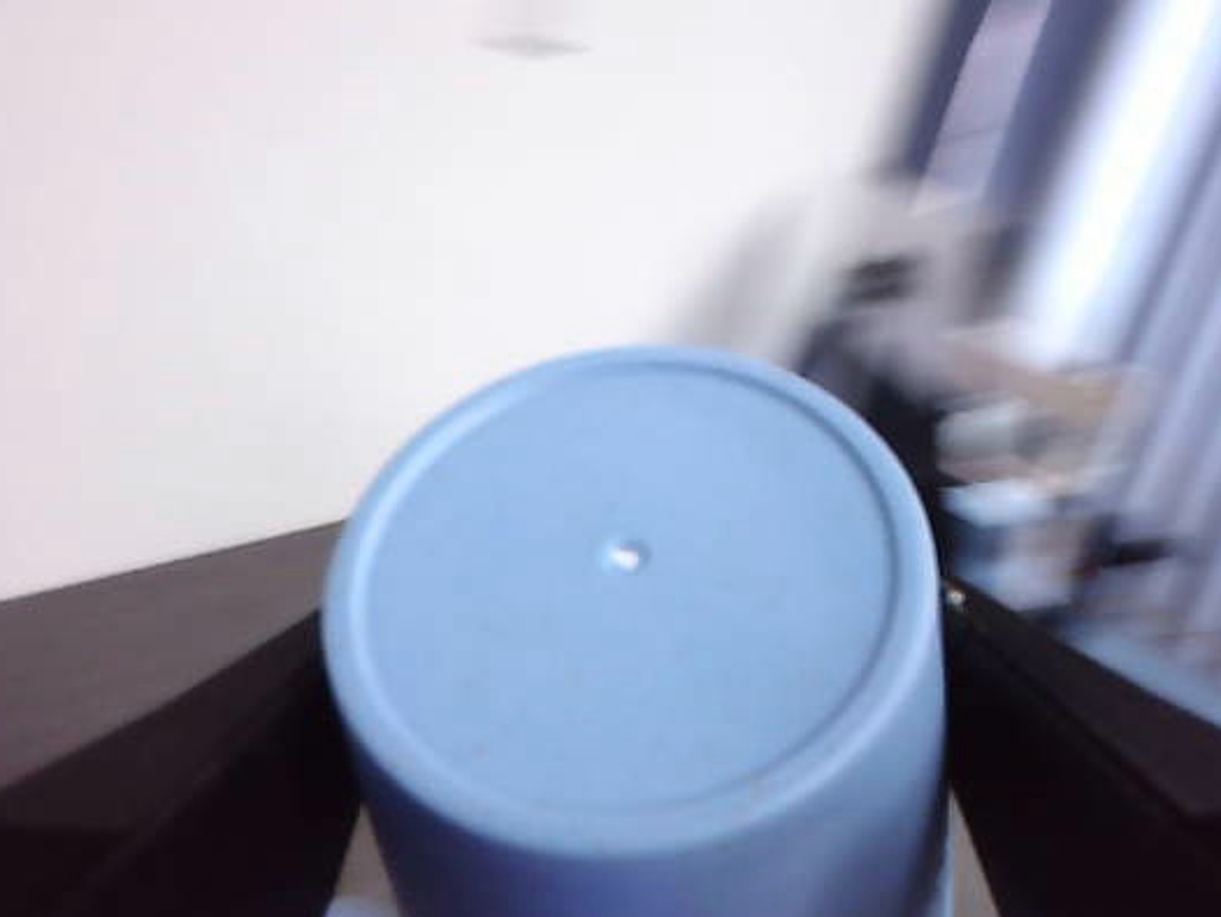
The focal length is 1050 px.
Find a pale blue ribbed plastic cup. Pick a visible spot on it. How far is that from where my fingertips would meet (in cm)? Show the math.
Where the fingertips would meet: pixel (654, 604), depth ≈ 13.3 cm
Pale blue ribbed plastic cup: pixel (630, 604), depth ≈ 9.3 cm
Ahead = object depth - fingertip depth = 9.3 - 13.3 = -4.0 cm
Right of the fingertips ≈ -0.2 cm
Down from the fingertips ≈ -0.8 cm
Straight-line distance = √(ahead² + right² + down²) = √((-4.0)² + (-0.2)² + (-0.8)²) = 4.1 cm
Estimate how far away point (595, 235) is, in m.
1.10
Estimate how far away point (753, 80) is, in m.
1.19
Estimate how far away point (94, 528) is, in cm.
80.6
